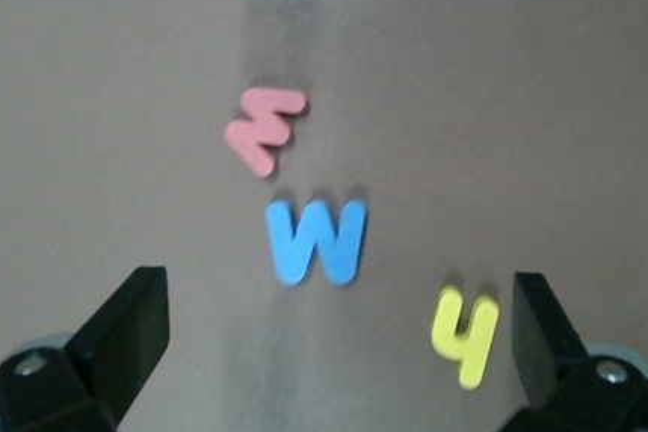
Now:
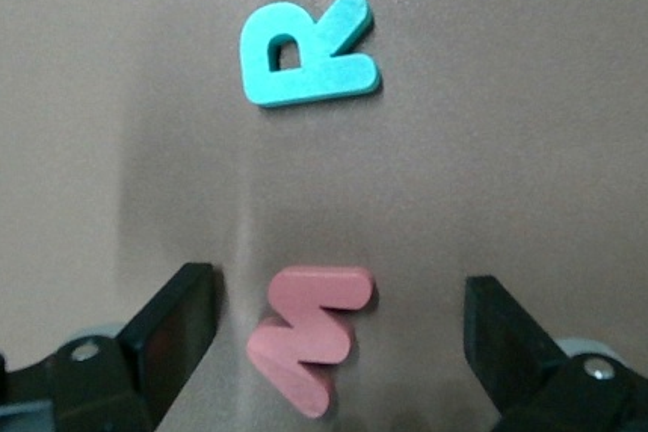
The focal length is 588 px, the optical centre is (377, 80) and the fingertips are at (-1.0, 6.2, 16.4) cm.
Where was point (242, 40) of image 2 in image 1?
out of view
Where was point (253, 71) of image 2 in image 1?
out of view
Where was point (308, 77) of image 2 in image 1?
out of view
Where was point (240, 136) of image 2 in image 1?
[231, 4]
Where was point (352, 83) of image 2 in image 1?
out of view
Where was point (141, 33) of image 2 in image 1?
out of view
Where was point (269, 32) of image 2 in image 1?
out of view
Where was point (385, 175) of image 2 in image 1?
[323, 38]
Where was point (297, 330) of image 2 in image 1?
[257, 125]
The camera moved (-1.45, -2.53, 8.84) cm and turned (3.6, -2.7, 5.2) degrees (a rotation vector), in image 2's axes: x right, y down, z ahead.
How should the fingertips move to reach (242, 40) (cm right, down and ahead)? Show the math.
In image 1: out of view, so can't triangulate
Estimated depth ~ 14.9 cm
Right of the camera = (x - centre x) * depth / focal length = (242 - 377) * 14.9 / 588 = -3.4 cm
Down from the camera = (y - centre y) * depth / focal length = (40 - 80) * 14.9 / 588 = -1.0 cm
From the fingertips = (right, down, depth) - fingertips = (-3.4, -1.0, 14.9) - (-1.0, 6.2, 16.4) = (-2.4, -7.2, -1.5) cm
Is that point where the fingertips would close? no
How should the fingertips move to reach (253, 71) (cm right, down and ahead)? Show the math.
In image 1: out of view, so can't triangulate
Estimated depth ~ 14.8 cm
Right of the camera = (x - centre x) * depth / focal length = (253 - 377) * 14.8 / 588 = -3.1 cm
Down from the camera = (y - centre y) * depth / focal length = (71 - 80) * 14.8 / 588 = -0.2 cm
From the fingertips = (right, down, depth) - fingertips = (-3.1, -0.2, 14.8) - (-1.0, 6.2, 16.4) = (-2.1, -6.4, -1.6) cm
Is that point where the fingertips would close? no
